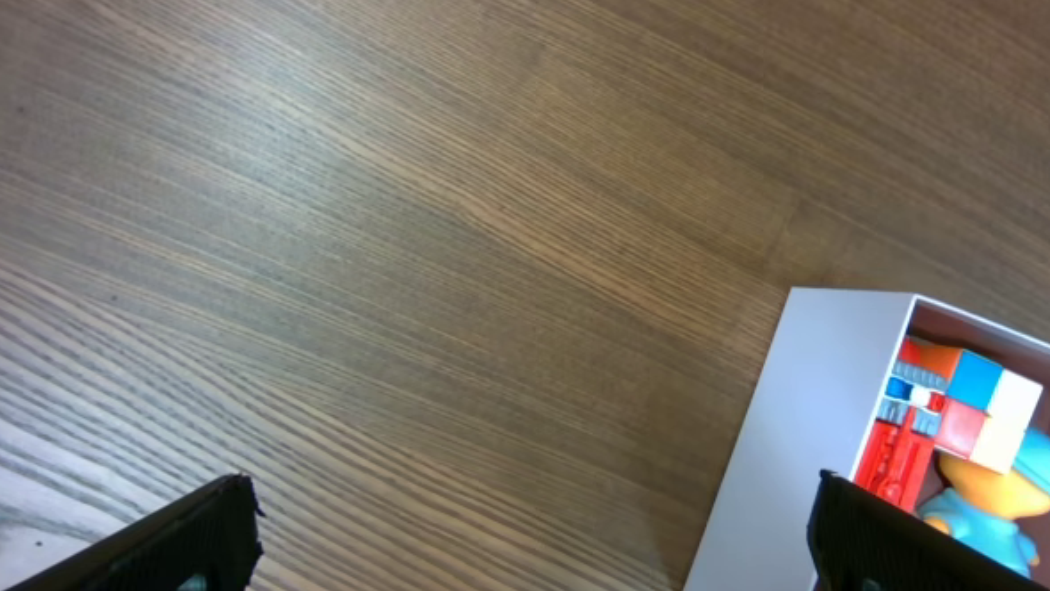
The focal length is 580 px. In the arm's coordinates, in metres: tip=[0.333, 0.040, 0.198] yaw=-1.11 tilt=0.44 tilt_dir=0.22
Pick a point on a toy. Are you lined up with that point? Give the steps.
Toy: at (972, 511)
Spot straight below the gripper: (488, 353)
Offset right in the picture ≈ 0.261 m
Offset up in the picture ≈ -0.084 m
Picture right, in the arm's axes = (cos(yaw), sin(yaw)) = (cos(-1.11), sin(-1.11)) = (0.445, -0.896)
Picture up, in the arm's axes = (-sin(yaw), cos(yaw)) = (0.896, 0.445)
Move = offset right · picture right + offset up · picture up = 0.261 · (0.445, -0.896) + (-0.084) · (0.896, 0.445) = (0.041, -0.271) m
Goal = tip + move = (0.333, 0.040) + (0.041, -0.271) = (0.374, -0.231) m
Length of the move = √(0.041² + (-0.271)²) = 0.274 m
Lined up (within 0.02 m)? 0.274 ≥ 0.02, so no
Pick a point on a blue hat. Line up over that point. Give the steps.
Blue hat: at (1043, 461)
Spot straight below the gripper: (488, 353)
Offset right in the picture ≈ 0.284 m
Offset up in the picture ≈ -0.052 m
Picture right, in the arm's axes = (cos(yaw), sin(yaw)) = (cos(-1.11), sin(-1.11)) = (0.445, -0.896)
Picture up, in the arm's axes = (-sin(yaw), cos(yaw)) = (0.896, 0.445)
Move = offset right · picture right + offset up · picture up = 0.284 · (0.445, -0.896) + (-0.052) · (0.896, 0.445) = (0.080, -0.278) m
Goal = tip + move = (0.333, 0.040) + (0.080, -0.278) = (0.413, -0.238) m
Length of the move = √(0.080² + (-0.278)²) = 0.289 m
Lined up to begin with (within 0.02 m)? 0.289 ≥ 0.02, so no
